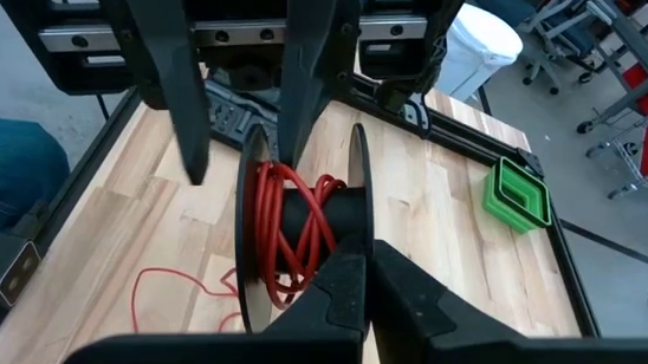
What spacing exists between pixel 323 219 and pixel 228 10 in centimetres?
10.6

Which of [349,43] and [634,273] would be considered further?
[634,273]

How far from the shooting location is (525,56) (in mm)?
3435

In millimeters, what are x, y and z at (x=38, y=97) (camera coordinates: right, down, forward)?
(-937, -278, 1268)

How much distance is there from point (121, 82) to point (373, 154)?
1.559 feet

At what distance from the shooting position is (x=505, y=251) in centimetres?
62.9

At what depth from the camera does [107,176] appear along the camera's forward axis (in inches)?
16.30

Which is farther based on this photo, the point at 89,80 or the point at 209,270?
the point at 209,270

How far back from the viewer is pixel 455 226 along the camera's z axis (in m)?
0.61

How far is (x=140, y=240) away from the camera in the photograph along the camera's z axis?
390 millimetres

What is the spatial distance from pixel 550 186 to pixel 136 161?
2579 millimetres

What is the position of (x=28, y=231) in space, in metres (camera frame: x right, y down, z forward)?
(-0.247, 0.041, 0.322)

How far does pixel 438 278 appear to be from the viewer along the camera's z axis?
531 mm

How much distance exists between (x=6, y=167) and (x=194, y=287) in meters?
0.29

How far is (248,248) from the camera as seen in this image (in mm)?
108

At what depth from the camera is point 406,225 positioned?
0.56 metres

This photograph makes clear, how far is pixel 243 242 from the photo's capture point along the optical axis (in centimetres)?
10.4

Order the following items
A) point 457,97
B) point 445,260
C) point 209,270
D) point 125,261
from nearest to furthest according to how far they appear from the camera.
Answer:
point 125,261 → point 209,270 → point 445,260 → point 457,97

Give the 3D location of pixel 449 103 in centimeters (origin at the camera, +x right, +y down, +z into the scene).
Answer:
(27.5, -17.1, 82.9)

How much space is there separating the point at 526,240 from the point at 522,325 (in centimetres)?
17.7

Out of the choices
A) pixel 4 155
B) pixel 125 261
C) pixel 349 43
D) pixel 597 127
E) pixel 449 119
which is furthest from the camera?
pixel 597 127

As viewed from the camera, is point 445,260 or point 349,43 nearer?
point 349,43

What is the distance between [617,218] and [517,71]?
1456 millimetres
